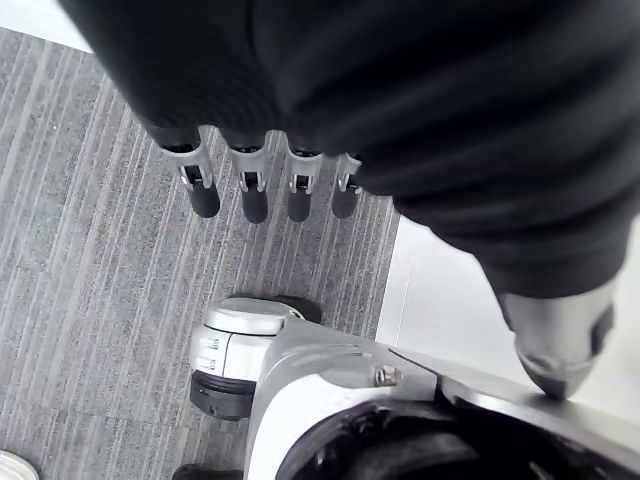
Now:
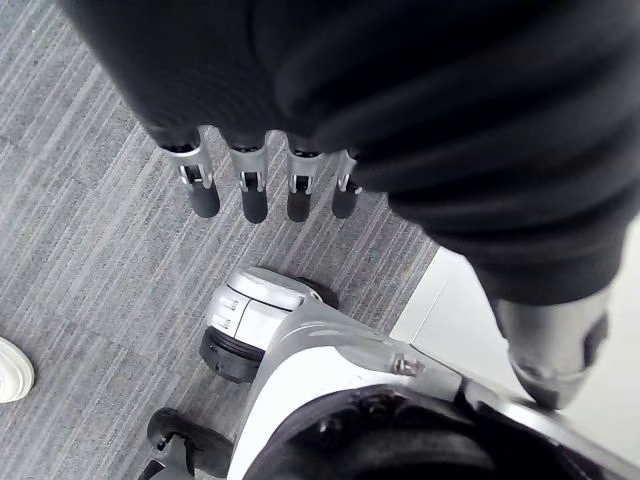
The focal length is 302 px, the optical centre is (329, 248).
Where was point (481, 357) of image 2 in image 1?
[459, 311]
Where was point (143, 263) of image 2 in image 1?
[116, 329]
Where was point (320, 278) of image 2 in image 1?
[297, 287]
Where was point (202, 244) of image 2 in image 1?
[170, 291]
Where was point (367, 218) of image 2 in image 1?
[323, 217]
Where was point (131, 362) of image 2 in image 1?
[134, 431]
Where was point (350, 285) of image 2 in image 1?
[327, 285]
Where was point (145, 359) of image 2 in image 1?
[147, 423]
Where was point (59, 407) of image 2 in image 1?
out of view
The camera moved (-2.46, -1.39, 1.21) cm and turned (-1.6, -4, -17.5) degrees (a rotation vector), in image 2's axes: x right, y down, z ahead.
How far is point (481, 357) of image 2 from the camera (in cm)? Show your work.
Match in image 1: (459, 311)
Lens distortion: small
With the camera's turn undone = (459, 311) rotated by (1.6, 4, 17.5) degrees = (459, 344)
Parallax in x = 459 - 481 = -22 px
Pixels from centre = 459 - 329 = 130 px
Depth = (focal length × move right - pixels from centre × move ahead) / parallax = (302 × (-2.46) - 130 × 1.21) / (-22) = (-742.92 - 157.3) / (-22) = -900.22 / (-22) = 40.9 cm
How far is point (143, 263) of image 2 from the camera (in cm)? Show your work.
Match in image 1: (116, 329)
Lens distortion: small
With the camera's turn undone = (116, 329) rotated by (1.6, 4, 17.5) degrees = (134, 256)
Parallax in x = 134 - 143 = -9 px, too small to triangulate
Depth by eye ≈ 55.9 cm
